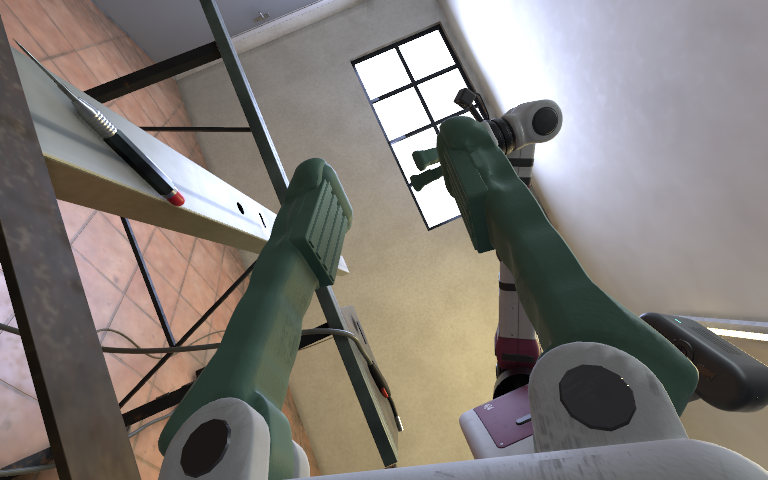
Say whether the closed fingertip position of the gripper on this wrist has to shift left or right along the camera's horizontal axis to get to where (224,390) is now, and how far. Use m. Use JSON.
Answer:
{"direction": "left", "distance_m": 0.035}

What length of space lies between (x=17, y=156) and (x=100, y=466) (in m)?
0.156

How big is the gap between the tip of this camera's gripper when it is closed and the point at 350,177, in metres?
3.240

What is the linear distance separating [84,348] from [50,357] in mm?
18

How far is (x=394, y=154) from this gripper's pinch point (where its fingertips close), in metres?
3.322

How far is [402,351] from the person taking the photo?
3077 mm

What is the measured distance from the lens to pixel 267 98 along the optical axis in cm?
345.9

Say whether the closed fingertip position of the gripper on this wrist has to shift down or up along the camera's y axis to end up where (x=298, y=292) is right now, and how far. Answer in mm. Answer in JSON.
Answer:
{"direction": "down", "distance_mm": 38}

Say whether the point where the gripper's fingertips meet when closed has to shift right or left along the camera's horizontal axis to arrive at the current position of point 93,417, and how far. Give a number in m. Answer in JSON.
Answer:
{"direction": "left", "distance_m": 0.134}

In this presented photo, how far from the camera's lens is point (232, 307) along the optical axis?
268.2 centimetres

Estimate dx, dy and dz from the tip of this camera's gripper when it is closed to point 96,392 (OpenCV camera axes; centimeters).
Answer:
(-13.8, 9.5, 4.0)

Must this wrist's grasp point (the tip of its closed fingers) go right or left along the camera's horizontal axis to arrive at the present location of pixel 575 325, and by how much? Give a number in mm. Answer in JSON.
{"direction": "right", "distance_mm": 30}

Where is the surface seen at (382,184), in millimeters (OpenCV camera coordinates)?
(-13, -496, 3292)

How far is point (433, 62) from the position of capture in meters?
3.517

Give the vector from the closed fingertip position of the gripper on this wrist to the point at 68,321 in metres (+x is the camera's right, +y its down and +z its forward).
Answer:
(-0.152, 0.062, 0.041)

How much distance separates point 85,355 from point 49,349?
1.8 centimetres

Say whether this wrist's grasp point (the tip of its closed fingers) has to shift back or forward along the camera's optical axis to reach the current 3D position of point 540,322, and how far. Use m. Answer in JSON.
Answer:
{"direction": "back", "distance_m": 0.062}

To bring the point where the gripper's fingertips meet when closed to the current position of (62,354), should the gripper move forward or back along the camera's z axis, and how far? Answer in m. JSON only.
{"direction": "forward", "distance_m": 0.031}

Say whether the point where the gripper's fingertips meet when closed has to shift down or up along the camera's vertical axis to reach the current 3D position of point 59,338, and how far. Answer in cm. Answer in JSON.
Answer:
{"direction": "down", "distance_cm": 6.8}

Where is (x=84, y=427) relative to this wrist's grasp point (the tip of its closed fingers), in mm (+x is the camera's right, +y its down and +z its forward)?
(-133, 105, 27)
